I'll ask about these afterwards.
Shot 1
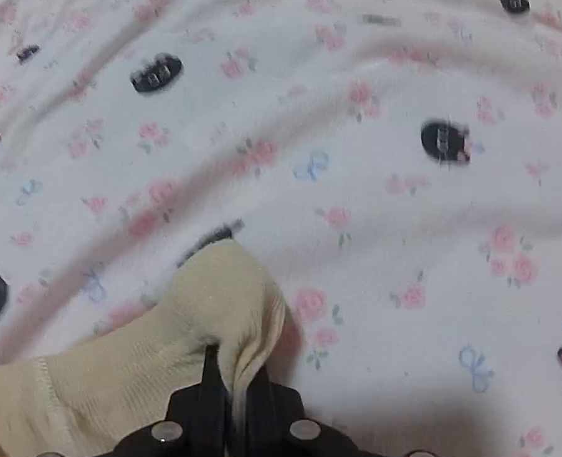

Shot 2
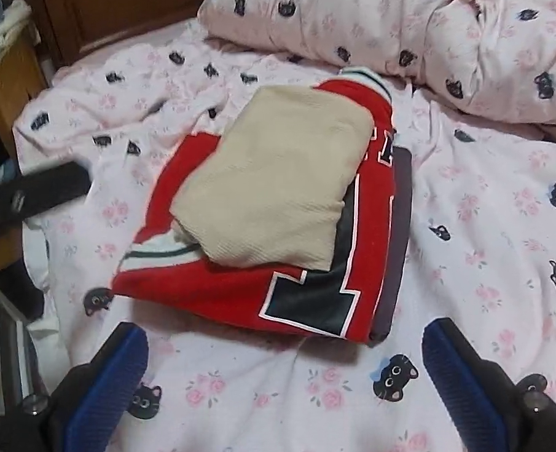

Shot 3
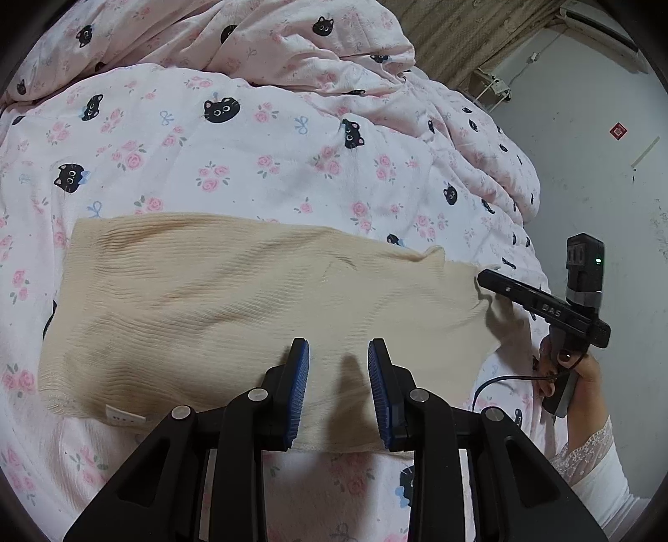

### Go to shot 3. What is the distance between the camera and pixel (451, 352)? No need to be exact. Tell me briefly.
0.19 m from the camera.

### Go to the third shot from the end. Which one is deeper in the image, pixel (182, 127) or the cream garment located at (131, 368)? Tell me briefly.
Pixel (182, 127), by depth.

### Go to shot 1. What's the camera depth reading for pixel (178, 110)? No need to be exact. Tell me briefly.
Maybe 0.20 m.

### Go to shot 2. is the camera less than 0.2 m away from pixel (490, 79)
Nope

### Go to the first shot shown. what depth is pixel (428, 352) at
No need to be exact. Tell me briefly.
Pixel (428, 352) sits about 0.13 m away.

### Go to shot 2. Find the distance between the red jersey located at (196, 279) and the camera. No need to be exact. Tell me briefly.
Its depth is about 0.24 m.

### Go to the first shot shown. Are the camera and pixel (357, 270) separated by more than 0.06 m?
Yep

